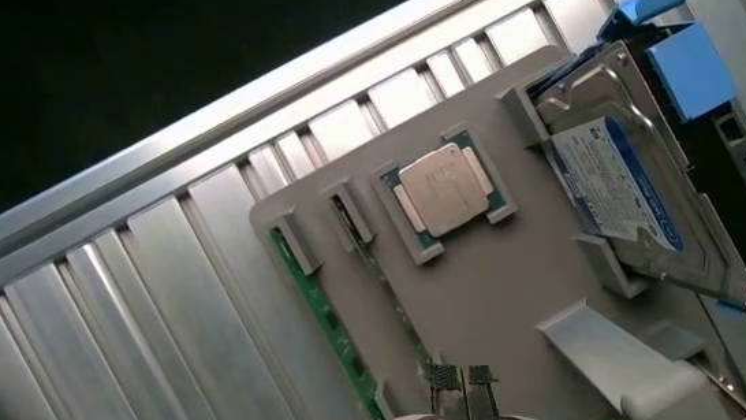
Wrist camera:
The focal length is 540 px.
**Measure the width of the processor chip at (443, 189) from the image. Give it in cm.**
4.8cm

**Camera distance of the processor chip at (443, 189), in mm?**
297mm

